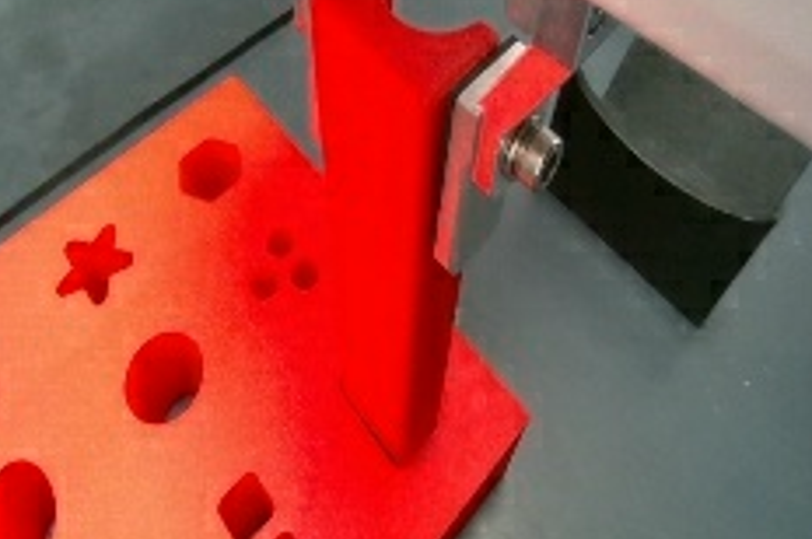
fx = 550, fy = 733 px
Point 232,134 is 5 cm above the table.
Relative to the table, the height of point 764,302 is 0 cm.
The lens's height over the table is 28 cm.
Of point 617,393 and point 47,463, point 617,393 is lower.
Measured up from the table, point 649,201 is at 4 cm.
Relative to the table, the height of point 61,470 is 5 cm.
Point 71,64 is 4 cm above the table.
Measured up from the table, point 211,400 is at 5 cm.
